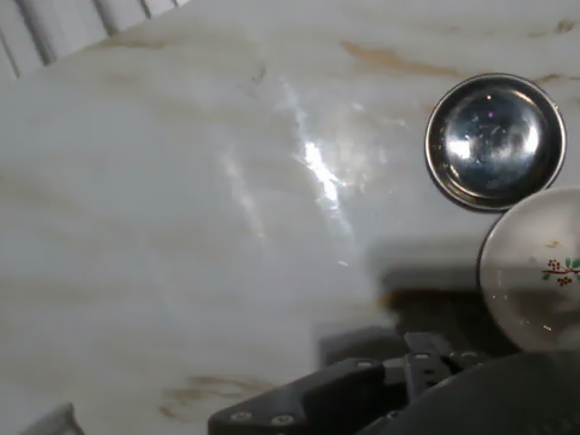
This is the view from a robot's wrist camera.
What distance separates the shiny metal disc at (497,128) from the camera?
12.5 in
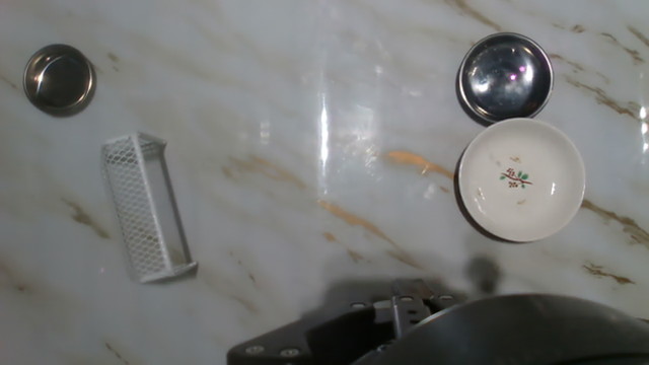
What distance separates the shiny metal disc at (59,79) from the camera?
15.9 in
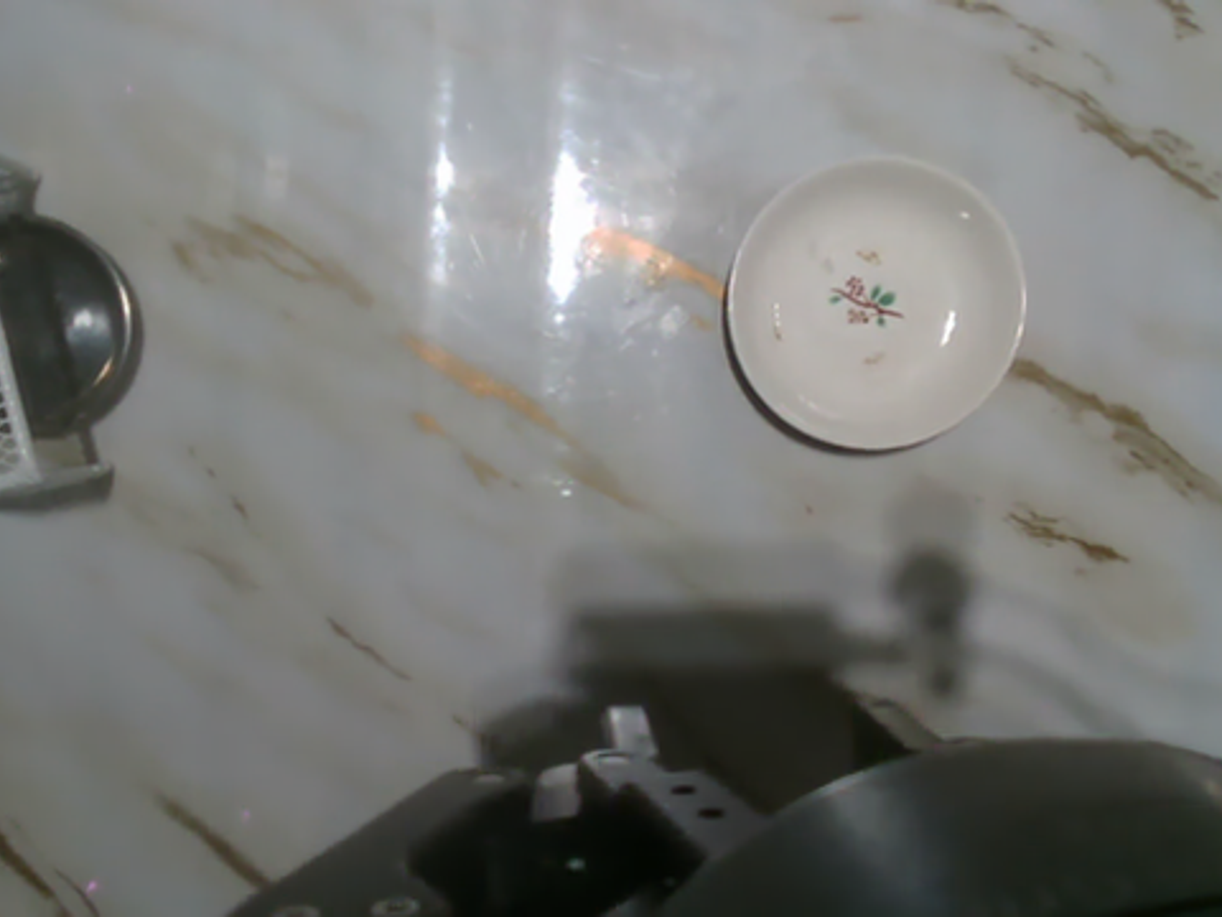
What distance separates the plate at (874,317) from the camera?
16.3 in
